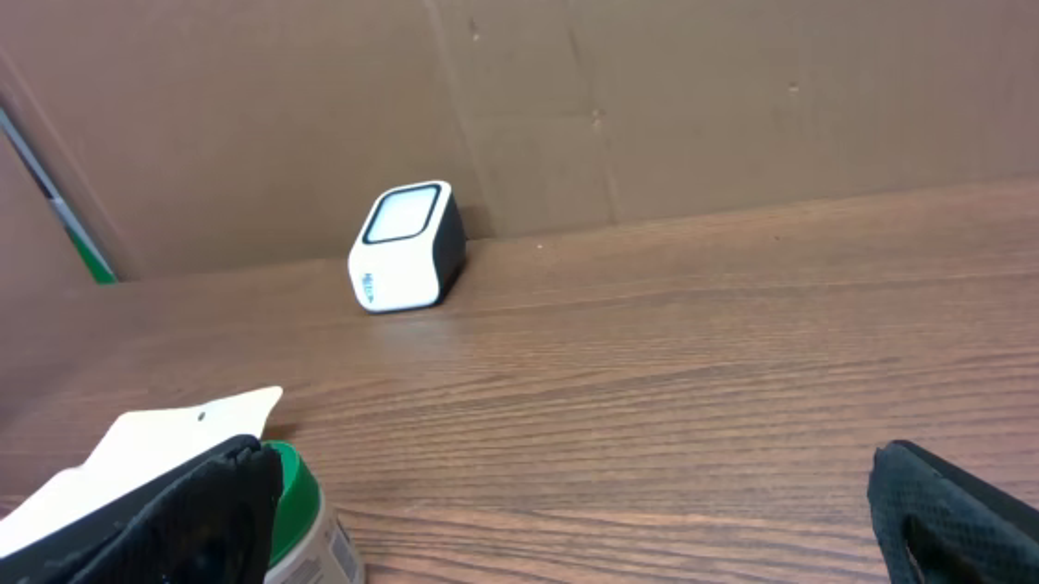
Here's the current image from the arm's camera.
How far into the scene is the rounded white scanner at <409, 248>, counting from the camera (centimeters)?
56.5 centimeters

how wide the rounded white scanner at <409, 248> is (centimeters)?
11.8 centimeters

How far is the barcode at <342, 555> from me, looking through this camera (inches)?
11.4 inches

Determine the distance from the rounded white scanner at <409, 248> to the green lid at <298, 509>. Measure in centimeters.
32.6 centimeters

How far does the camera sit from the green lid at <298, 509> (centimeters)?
26.2 centimeters

